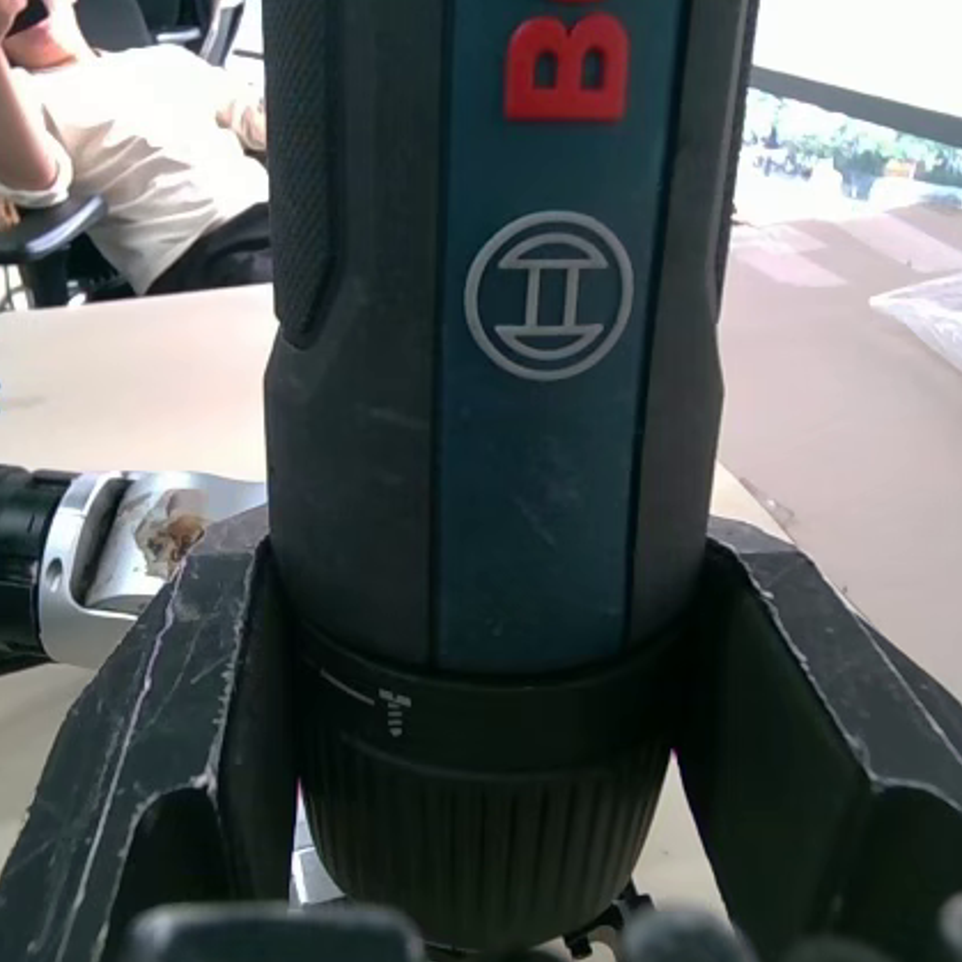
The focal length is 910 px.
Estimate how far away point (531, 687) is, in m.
0.070
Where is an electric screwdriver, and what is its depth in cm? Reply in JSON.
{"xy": [510, 60], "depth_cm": 5.7}
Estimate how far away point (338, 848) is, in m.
0.086
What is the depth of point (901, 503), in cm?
42.0
